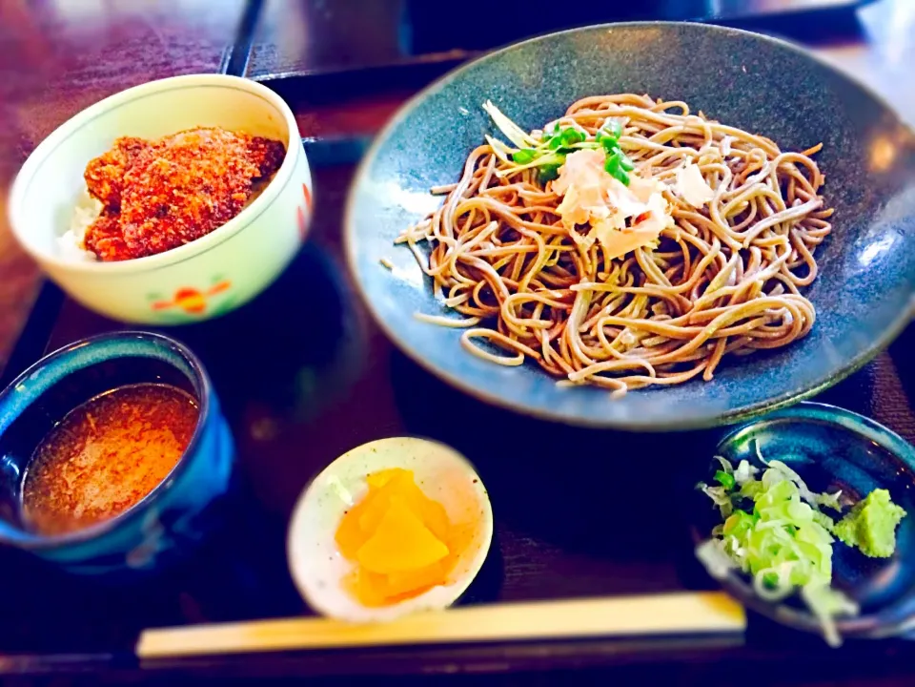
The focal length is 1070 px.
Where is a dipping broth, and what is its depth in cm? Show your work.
Position in the image: (106, 456)
Endpoints: (24, 519), (190, 395)
Size in the image = sqrt((190 - 24)^2 + (519 - 395)^2) = 207 px
Real size: about 7.5 cm
Distance = focal length * real size / size in the image = 1070 * 7.5 / 207 = 38.8 cm
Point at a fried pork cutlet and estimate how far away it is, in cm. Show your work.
Position in the image: (174, 189)
Endpoints: (87, 231), (281, 145)
Size in the image = sqrt((281 - 87)^2 + (231 - 145)^2) = 212 px
Real size: about 8.3 cm
Distance = focal length * real size / size in the image = 1070 * 8.3 / 212 = 41.9 cm
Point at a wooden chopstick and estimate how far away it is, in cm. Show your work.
Position in the image: (460, 626)
Endpoints: (136, 650), (742, 612)
Size in the image = sqrt((742 - 136)^2 + (650 - 612)^2) = 607 px
Real size: about 19.3 cm
Distance = focal length * real size / size in the image = 1070 * 19.3 / 607 = 34.0 cm
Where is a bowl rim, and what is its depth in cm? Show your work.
Position in the image: (185, 248)
Endpoints: (10, 219), (296, 128)
Size in the image = sqrt((296 - 10)^2 + (219 - 128)^2) = 300 px
Real size: about 11.6 cm
Distance = focal length * real size / size in the image = 1070 * 11.6 / 300 = 41.4 cm
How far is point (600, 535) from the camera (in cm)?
37.1
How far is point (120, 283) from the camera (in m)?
0.390
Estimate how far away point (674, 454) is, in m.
0.386
